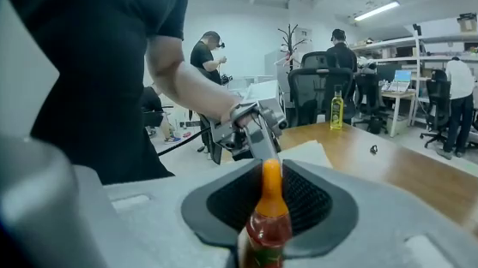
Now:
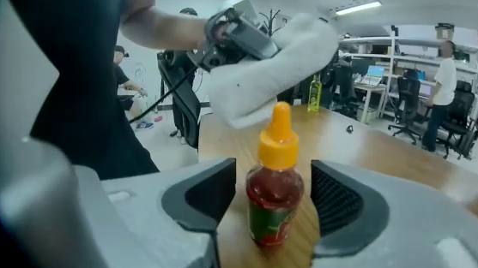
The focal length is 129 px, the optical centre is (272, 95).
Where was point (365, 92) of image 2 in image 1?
[393, 99]
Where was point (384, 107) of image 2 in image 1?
[415, 114]
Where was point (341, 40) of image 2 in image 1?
[363, 47]
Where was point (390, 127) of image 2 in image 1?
[422, 135]
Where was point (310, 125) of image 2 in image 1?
[332, 146]
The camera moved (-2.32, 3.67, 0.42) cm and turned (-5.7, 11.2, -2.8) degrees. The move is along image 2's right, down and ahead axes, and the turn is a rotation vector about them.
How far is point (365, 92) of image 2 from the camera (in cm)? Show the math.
Same point in image 1: (393, 99)
Lens distortion: too large to triangulate
Estimated depth ≈ 251.1 cm
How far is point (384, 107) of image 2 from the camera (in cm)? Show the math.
Same point in image 1: (415, 114)
Lens distortion: too large to triangulate
Estimated depth ≈ 241.0 cm
